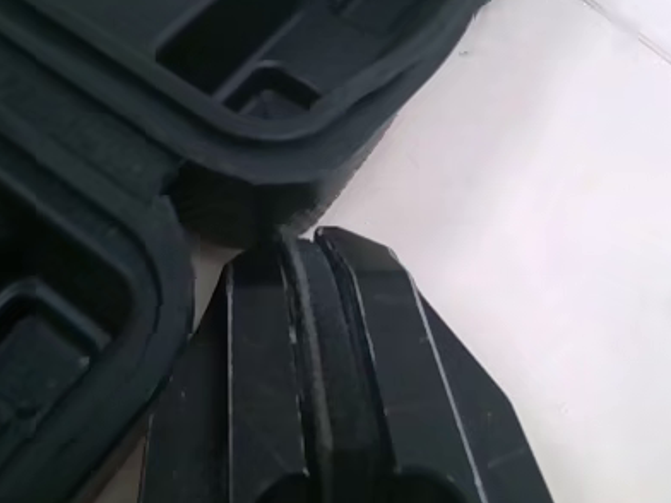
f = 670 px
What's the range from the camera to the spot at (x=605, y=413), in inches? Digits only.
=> 4
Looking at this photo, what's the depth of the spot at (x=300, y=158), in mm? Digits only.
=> 80
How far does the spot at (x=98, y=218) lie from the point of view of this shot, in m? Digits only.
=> 0.07
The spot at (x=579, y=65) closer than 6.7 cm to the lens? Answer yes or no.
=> no
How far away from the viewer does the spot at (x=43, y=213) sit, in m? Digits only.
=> 0.07
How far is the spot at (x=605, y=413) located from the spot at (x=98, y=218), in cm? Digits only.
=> 8
